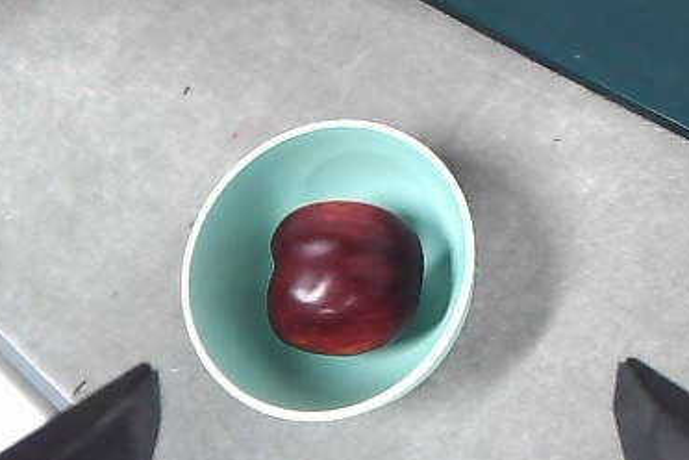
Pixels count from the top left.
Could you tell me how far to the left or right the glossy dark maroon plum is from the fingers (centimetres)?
left by 1.6
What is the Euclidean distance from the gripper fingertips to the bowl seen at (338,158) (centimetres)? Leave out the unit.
24.6
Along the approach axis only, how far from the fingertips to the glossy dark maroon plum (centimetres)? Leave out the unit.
17.9
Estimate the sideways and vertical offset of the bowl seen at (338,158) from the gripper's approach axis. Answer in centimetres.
left by 2.2, down by 4.7
